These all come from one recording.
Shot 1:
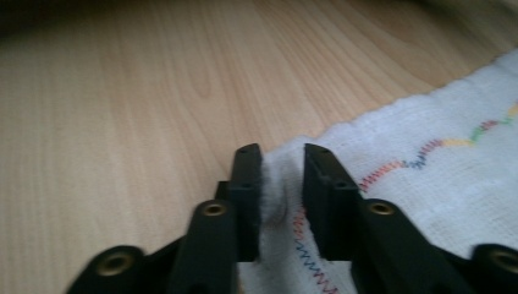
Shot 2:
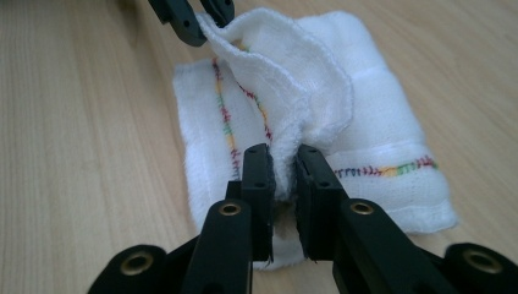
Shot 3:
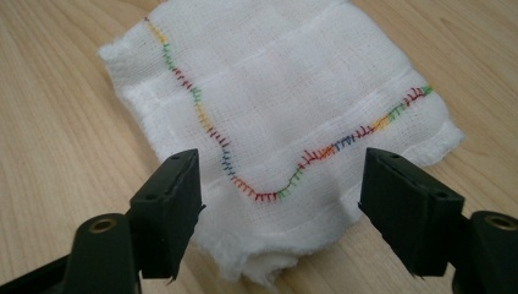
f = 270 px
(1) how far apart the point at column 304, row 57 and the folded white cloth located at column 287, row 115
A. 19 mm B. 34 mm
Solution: B
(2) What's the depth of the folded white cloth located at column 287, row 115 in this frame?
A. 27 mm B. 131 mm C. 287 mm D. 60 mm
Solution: B
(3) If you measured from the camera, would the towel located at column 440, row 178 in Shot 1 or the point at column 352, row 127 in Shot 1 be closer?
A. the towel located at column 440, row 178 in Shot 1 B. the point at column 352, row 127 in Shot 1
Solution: A
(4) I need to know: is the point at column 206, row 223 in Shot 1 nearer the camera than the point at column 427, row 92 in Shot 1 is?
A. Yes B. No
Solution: A
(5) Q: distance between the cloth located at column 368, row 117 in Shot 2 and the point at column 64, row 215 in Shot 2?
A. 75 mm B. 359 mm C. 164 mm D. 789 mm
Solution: C
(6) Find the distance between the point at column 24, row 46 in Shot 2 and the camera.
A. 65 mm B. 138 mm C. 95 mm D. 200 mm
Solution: D
